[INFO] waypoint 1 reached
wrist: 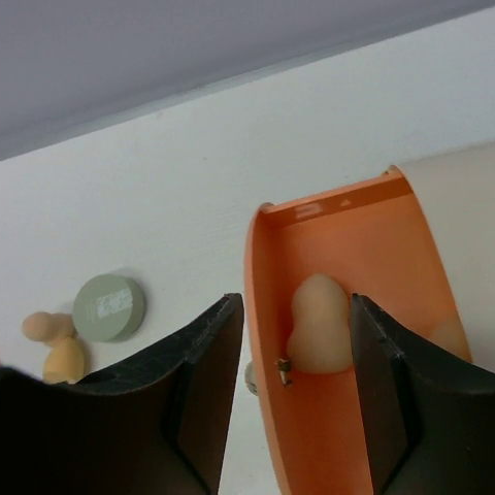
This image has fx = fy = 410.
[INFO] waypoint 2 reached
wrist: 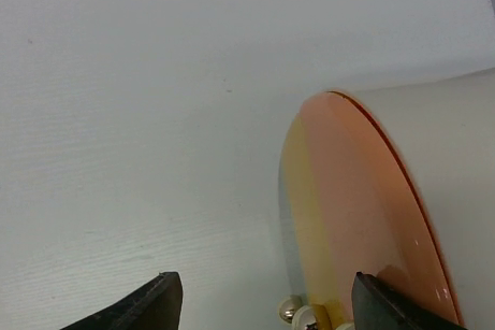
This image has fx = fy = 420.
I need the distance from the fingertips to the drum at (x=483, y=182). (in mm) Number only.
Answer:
77
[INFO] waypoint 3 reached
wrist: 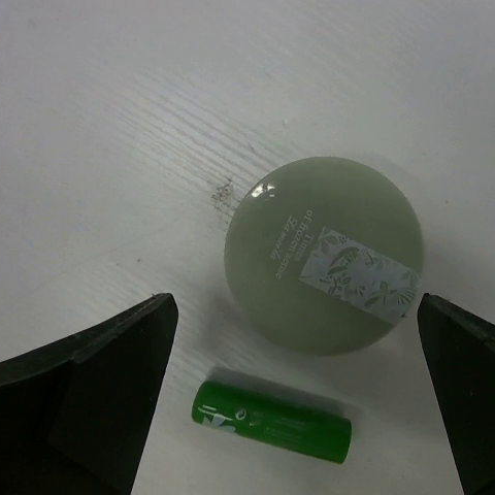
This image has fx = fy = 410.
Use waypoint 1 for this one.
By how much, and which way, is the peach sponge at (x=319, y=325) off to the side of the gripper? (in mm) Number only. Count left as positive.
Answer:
-13
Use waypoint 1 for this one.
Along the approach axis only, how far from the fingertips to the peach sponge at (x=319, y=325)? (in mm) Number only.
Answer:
29
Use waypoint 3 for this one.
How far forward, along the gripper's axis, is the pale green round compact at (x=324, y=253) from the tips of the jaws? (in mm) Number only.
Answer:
15
